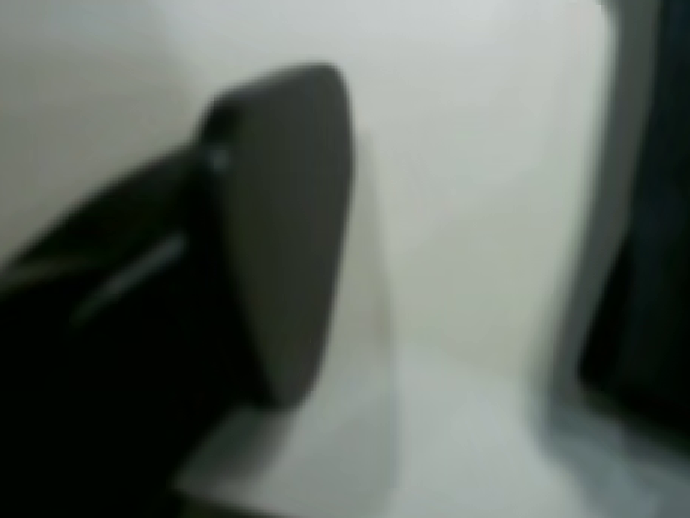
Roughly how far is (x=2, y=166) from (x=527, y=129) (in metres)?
0.08

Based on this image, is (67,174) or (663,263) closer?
(663,263)

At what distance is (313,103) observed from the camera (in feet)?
0.33

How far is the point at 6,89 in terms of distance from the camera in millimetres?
135

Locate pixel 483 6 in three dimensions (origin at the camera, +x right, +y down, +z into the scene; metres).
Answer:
(0.021, -0.038, 0.120)

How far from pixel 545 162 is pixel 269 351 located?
52mm

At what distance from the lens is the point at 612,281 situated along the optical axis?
0.351ft

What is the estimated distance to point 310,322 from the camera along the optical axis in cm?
10.3

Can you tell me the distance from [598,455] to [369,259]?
46 mm

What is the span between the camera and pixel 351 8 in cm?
12.4

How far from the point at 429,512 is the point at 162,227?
0.07 meters

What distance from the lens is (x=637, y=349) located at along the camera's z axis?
0.10 meters

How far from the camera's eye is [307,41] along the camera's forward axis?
0.13 metres

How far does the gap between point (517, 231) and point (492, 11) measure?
1.33 inches

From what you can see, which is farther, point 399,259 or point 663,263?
point 399,259

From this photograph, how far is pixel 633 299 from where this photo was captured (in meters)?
0.10

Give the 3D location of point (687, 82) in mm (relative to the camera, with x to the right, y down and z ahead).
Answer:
(44, -23, 100)

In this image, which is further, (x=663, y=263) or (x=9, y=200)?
(x=9, y=200)

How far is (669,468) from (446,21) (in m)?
0.08

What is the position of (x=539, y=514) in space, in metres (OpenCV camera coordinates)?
(0.030, 0.039, 0.127)

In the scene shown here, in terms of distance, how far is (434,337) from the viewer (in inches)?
4.99
